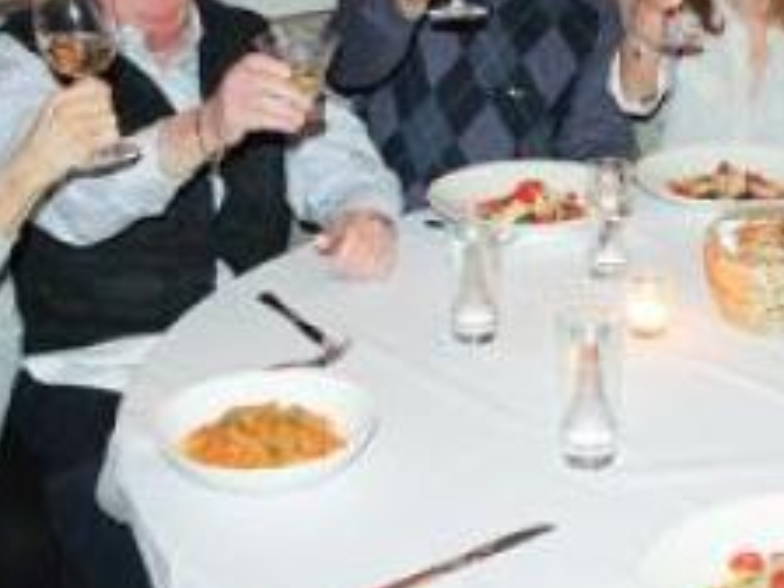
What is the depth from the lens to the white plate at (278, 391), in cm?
154.1
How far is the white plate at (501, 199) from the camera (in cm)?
223.8
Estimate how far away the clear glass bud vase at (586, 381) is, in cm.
148.1
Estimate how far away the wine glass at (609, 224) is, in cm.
202.1
